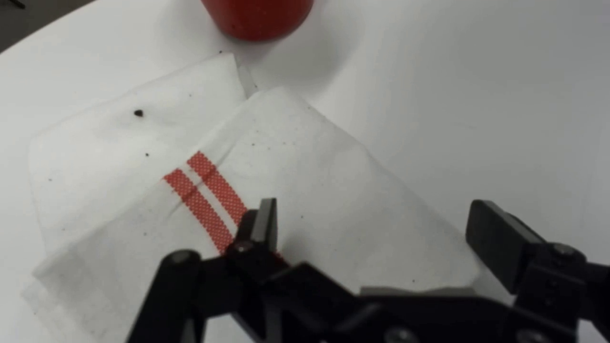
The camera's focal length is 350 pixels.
What's the camera's distance to the towel at (324, 181)? (in cm)
=> 19.8 cm
What's the camera's distance to point (194, 60)? (in cm)
=> 25.4 cm
What's the camera's distance to point (102, 196)? (in cm)
=> 20.9 cm
What's the camera's distance to point (536, 131)? (in cm)
=> 20.5 cm
